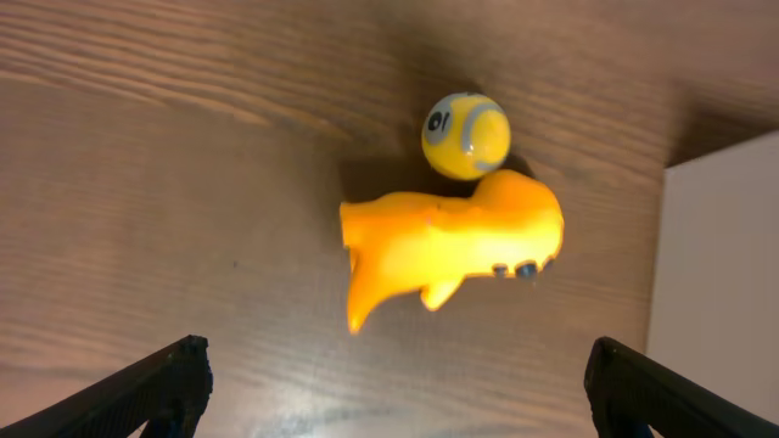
Question: Seen through the front of a slide of this image, which side holds the container at (724,280), right or left?
a) left b) right
Answer: b) right

Question: Right or left: which direction should I push the container at (724,280) to close its gap with the photo's centre line?
a) left b) right
Answer: a) left

